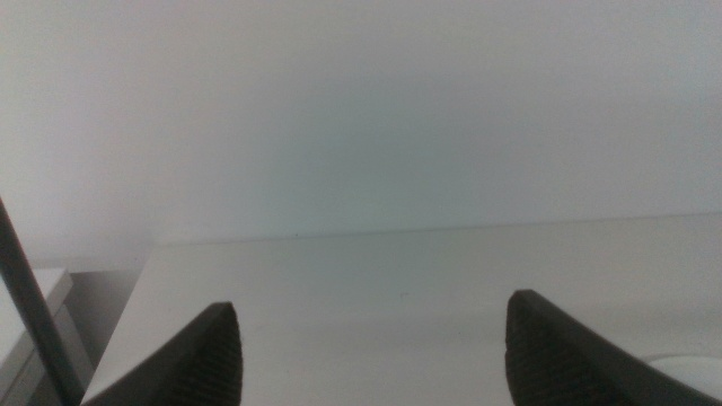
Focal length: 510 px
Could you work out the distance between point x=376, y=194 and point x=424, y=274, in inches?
4.5 inches
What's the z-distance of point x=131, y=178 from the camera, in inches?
23.1 inches
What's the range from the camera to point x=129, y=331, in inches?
19.8 inches
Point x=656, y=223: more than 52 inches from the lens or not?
no
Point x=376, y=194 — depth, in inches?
24.2 inches
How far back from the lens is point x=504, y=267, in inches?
22.9 inches
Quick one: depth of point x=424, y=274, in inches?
22.5 inches
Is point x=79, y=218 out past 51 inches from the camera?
no
